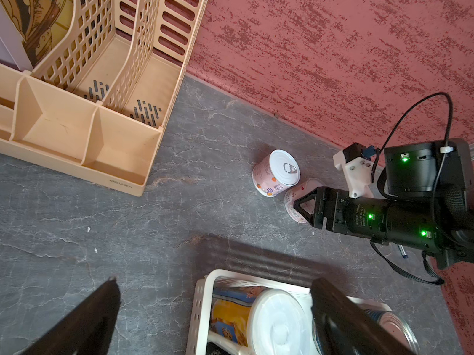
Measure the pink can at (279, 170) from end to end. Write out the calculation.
Real size ≈ 9.6 cm
Edges: (257, 189), (294, 159)
Size in the image = √((294 - 257)² + (189 - 159)²) = 48 px
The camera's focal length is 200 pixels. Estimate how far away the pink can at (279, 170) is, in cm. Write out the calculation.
Depth = focal length × real size / size in the image = 200 × 9.6 / 48 = 40.0 cm
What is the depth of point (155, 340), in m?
0.26
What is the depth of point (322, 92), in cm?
51.5
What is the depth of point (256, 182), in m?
0.42
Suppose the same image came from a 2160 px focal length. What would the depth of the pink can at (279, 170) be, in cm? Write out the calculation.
Depth = focal length × real size / size in the image = 2160 × 9.6 / 48 = 432.0 cm
